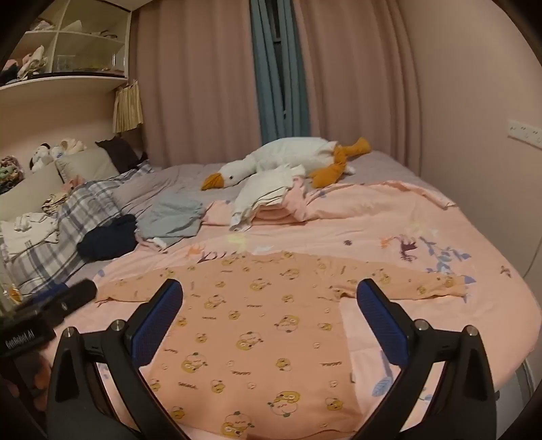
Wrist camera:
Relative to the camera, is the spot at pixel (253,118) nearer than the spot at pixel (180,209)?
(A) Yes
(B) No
B
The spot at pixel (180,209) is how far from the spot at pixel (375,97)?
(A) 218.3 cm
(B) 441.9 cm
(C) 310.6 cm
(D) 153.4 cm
D
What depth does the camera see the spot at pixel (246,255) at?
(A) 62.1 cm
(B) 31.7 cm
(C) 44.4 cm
A
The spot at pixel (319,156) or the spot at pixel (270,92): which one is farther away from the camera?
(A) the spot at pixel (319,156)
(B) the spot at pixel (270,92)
B
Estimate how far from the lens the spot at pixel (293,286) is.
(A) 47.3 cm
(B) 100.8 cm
A
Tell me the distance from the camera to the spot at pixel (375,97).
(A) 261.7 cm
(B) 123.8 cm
B
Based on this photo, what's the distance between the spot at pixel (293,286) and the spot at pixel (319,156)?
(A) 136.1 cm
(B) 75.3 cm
B
